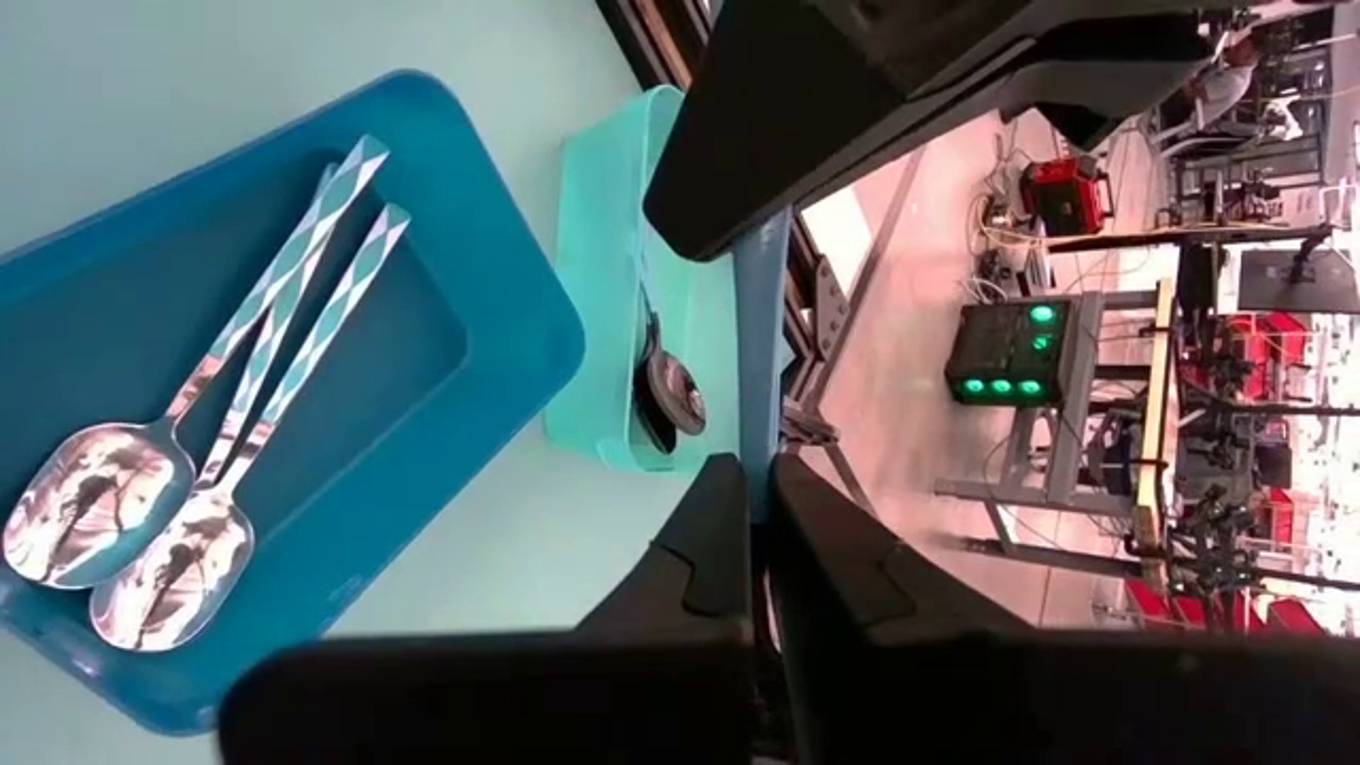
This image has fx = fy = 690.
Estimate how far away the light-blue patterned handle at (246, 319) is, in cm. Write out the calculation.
Physical span ≈ 12.3 cm
Endpoints: (173, 418), (378, 141)
Apparent span = sqrt((378 - 173)^2 + (418 - 141)^2) = 345 px
Depth = focal length * physical span / apparent span = 690 * 12.3 / 345 = 24.6 cm
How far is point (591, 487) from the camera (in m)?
0.389
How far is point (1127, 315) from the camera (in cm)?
386.9
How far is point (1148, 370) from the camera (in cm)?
348.1
